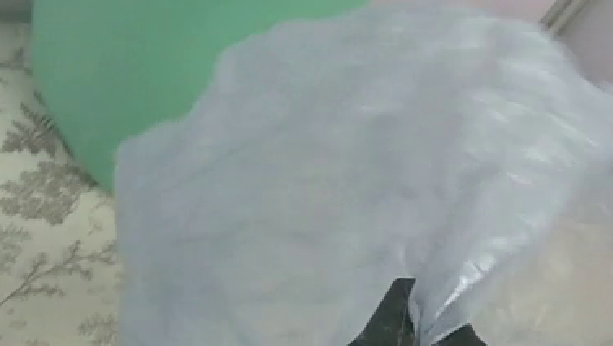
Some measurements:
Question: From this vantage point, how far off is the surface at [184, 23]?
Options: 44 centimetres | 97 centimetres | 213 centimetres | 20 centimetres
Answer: 44 centimetres

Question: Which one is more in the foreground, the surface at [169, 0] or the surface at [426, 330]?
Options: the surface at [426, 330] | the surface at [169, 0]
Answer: the surface at [426, 330]

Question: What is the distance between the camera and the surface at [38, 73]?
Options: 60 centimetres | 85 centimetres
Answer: 60 centimetres

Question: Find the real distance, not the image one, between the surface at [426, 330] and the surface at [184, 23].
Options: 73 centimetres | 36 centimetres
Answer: 36 centimetres

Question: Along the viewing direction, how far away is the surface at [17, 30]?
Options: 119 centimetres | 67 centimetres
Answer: 67 centimetres

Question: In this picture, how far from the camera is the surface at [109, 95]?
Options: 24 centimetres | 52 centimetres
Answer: 52 centimetres

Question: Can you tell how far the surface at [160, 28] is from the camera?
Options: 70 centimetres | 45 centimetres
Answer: 45 centimetres

